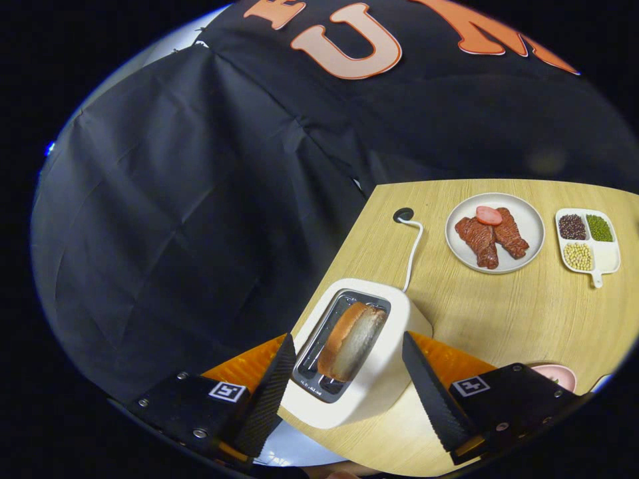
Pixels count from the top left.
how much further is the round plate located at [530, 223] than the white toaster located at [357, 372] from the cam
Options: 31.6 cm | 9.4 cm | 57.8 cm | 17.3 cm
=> 9.4 cm
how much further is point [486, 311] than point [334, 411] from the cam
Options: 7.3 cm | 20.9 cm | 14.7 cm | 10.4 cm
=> 10.4 cm
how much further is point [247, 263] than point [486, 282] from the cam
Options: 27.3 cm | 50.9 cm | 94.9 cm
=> 50.9 cm
